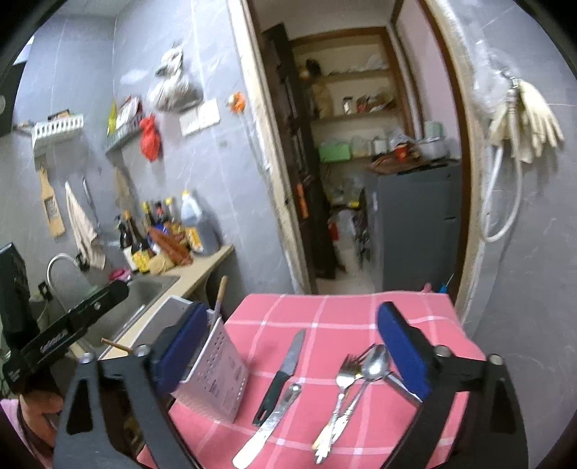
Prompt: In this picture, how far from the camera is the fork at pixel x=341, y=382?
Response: approximately 260 millimetres

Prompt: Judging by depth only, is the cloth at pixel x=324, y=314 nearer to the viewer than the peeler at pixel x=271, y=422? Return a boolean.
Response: false

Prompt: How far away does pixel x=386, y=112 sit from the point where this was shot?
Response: approximately 1529 millimetres

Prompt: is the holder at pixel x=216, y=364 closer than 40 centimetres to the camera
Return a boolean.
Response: true

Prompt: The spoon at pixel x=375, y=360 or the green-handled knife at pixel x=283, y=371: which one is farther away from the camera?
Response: the green-handled knife

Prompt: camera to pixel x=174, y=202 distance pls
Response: approximately 844 millimetres

